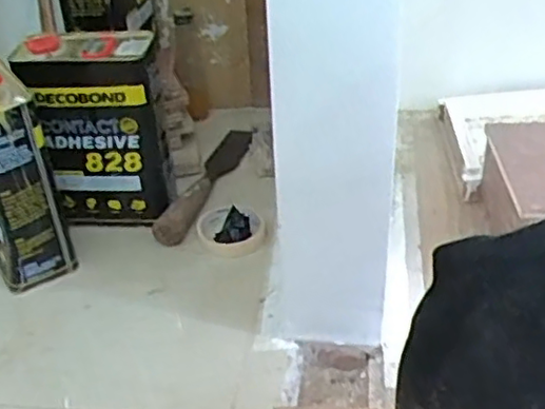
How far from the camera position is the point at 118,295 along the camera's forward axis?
84.5 cm

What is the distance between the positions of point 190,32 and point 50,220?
500mm

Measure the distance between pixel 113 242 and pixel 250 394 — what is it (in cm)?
33.2

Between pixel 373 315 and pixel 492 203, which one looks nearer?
pixel 373 315

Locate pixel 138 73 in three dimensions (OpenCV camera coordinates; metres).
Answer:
(-0.163, -0.159, 0.842)

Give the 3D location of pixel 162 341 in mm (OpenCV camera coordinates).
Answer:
(-123, 153, 775)

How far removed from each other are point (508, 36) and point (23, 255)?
77.4 cm

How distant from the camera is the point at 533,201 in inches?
29.71

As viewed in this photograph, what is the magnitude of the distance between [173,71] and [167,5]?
0.374 feet

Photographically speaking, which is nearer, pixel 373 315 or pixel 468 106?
pixel 373 315

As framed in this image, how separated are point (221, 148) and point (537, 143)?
0.487 meters

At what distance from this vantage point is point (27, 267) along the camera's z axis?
839 millimetres

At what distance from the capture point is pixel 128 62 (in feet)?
2.727

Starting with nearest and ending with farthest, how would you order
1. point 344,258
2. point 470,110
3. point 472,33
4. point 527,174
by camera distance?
point 344,258 → point 527,174 → point 472,33 → point 470,110

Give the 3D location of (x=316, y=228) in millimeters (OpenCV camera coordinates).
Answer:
(44, 24, 689)

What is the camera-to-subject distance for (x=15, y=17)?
1.156 m

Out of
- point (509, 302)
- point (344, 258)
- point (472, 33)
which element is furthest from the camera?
point (472, 33)

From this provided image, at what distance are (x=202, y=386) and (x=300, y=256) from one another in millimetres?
172

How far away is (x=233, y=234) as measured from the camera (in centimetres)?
91.2

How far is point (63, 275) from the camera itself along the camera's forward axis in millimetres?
866

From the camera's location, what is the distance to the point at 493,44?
1.067m

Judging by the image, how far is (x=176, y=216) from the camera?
934 mm

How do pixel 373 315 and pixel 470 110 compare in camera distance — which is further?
pixel 470 110
